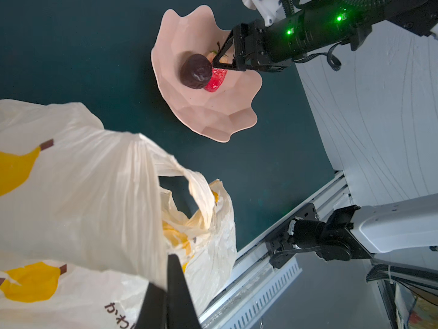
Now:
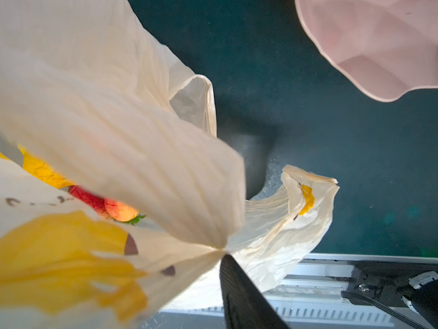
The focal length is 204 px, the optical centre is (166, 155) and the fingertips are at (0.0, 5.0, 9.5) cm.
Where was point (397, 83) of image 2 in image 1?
[225, 133]
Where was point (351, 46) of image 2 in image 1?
[200, 124]
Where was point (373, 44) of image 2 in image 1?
[207, 121]
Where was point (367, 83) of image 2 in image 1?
[215, 137]
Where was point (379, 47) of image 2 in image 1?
[210, 121]
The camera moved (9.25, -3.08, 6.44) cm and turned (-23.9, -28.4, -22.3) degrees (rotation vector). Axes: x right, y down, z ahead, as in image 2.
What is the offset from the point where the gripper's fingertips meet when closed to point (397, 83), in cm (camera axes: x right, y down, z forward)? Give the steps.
Same point in image 1: (225, 133)
Lens distortion: small, but non-square pixels can throw off triangulation
Estimated depth ≈ 17.5 cm
Right of the camera ≈ 20.0 cm
Down from the camera ≈ -5.8 cm
From the fingertips = (right, down, depth) - fingertips = (20.0, -5.8, 17.5) - (0.0, 5.0, 9.5) = (20.0, -10.8, 8.0) cm
Between the fingers? no
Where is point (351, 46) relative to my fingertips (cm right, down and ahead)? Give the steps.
Same point in image 1: (200, 124)
Lens distortion: small, but non-square pixels can throw off triangulation
Estimated depth ≈ 18.8 cm
Right of the camera ≈ 17.1 cm
Down from the camera ≈ -9.4 cm
From the fingertips = (right, down, depth) - fingertips = (17.1, -9.4, 18.8) - (0.0, 5.0, 9.5) = (17.1, -14.4, 9.3) cm
Between the fingers? no
